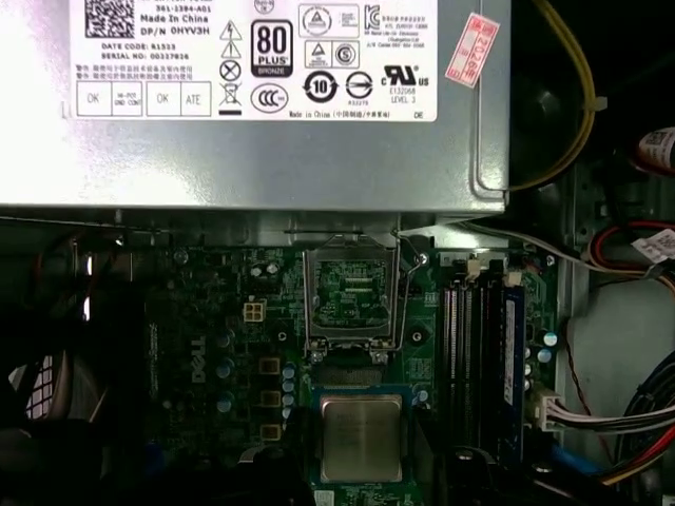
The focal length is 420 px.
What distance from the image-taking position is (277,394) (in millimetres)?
226

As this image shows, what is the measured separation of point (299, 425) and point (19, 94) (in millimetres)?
113

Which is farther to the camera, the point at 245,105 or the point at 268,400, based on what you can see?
the point at 268,400

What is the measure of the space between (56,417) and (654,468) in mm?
247

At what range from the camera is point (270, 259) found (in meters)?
0.231

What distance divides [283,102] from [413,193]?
0.112ft

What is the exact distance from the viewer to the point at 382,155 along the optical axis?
0.294 feet

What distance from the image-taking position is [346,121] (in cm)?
8.9

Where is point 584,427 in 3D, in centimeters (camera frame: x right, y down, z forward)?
(11.9, 8.2, 19.9)

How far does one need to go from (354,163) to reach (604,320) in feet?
0.768

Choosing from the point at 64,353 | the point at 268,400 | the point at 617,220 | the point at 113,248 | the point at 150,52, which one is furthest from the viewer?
the point at 268,400

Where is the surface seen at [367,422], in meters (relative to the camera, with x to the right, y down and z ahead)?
(0.011, 0.059, 0.150)

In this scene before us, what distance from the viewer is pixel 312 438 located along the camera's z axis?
14.7 cm

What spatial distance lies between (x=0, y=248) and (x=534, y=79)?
0.888 feet

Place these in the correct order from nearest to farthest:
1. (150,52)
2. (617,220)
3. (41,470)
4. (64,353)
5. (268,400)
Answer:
(150,52), (41,470), (64,353), (617,220), (268,400)

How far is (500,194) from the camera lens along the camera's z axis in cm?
9.1

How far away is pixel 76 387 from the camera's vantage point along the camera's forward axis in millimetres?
151

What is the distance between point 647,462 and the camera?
0.185 metres

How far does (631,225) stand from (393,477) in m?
0.144

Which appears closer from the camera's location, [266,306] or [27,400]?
[27,400]

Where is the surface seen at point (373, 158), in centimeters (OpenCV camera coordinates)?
(0.8, -2.1, 9.0)

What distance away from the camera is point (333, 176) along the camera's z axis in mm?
90
